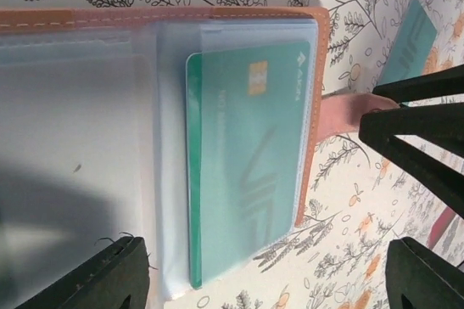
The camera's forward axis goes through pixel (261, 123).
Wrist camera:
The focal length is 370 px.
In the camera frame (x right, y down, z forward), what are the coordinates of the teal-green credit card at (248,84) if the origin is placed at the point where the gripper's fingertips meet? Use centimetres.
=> (-0.6, -4.7, 2.4)
